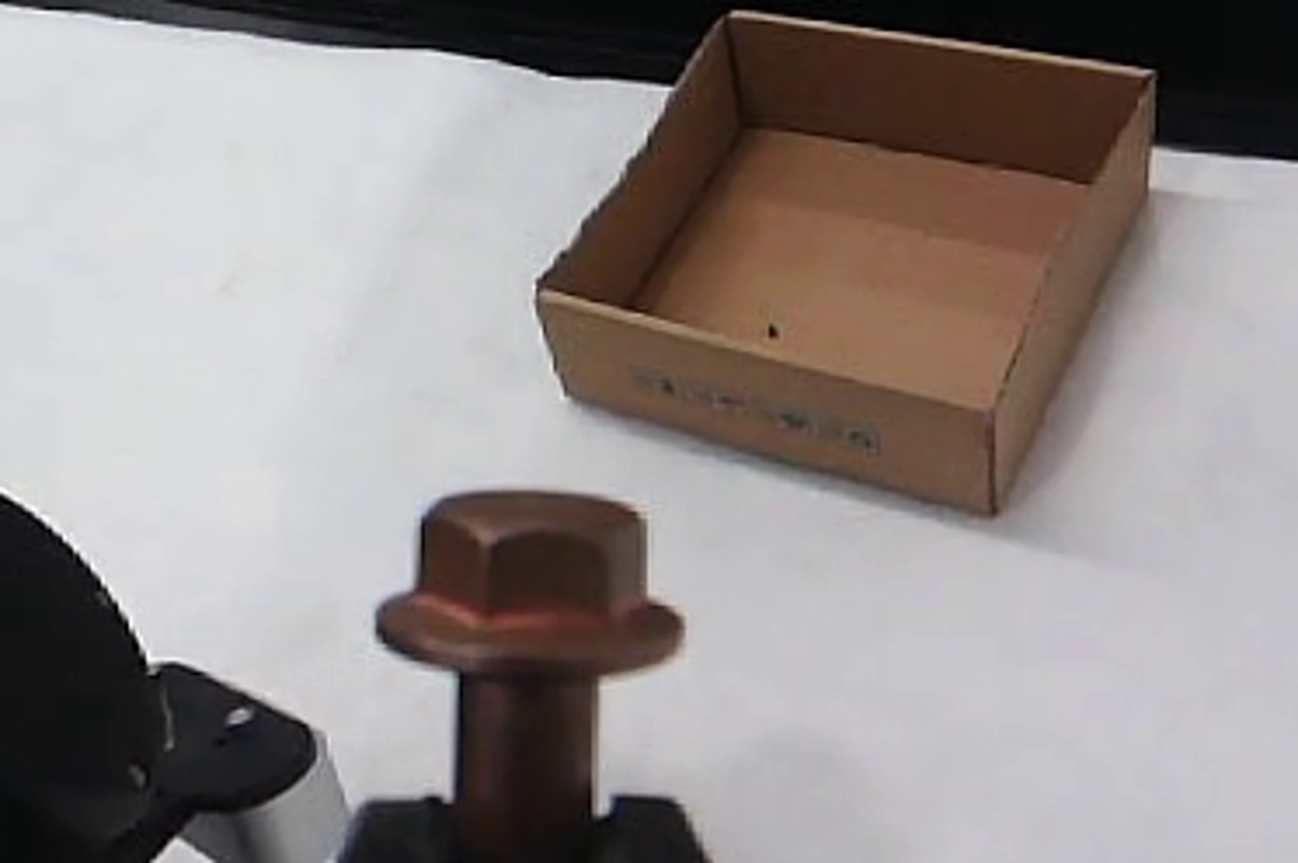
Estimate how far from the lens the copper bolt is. Around 10.2 cm.
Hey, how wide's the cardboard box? roughly 15.5 cm
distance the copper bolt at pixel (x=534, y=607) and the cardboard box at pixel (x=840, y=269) The distance is about 49.2 cm.
